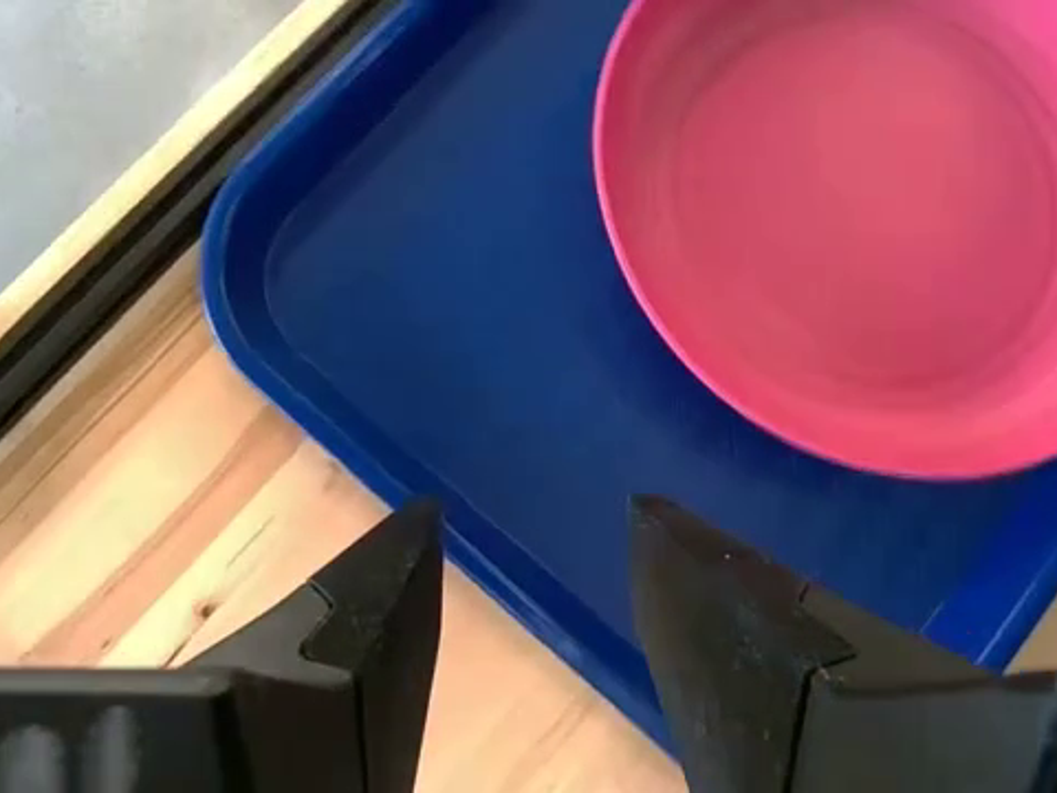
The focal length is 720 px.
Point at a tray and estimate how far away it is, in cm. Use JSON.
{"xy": [426, 318], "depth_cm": 30.2}
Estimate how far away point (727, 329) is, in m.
0.289
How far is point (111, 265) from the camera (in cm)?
29.0
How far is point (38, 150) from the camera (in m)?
1.202
